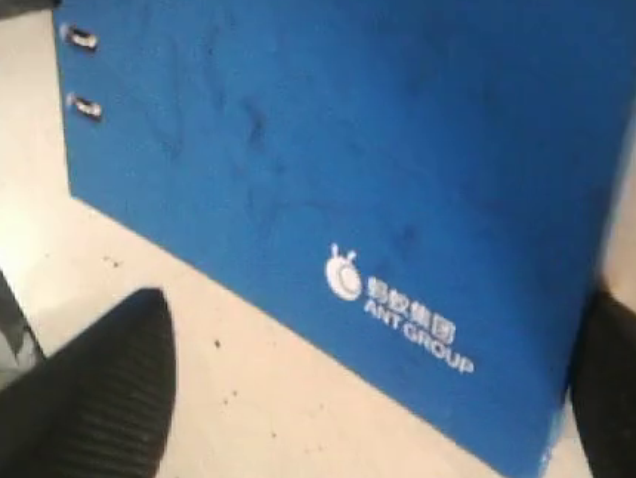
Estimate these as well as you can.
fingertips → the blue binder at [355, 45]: 5 cm.
